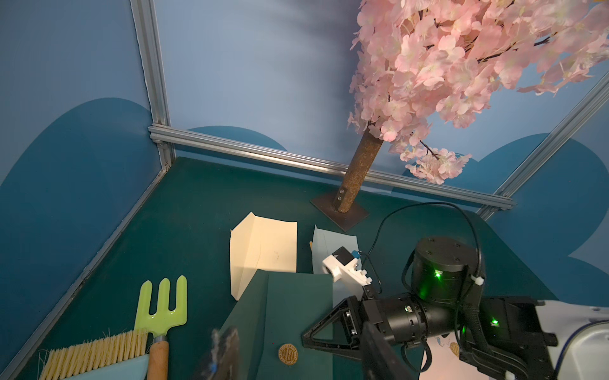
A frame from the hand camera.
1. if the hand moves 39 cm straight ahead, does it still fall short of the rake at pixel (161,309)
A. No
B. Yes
A.
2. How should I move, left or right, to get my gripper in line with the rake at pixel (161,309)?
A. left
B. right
A.
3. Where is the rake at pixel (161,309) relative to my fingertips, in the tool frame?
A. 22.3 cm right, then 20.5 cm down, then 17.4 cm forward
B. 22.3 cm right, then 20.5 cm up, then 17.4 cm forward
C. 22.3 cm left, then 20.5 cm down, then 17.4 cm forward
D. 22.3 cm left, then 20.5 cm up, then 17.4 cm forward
C.
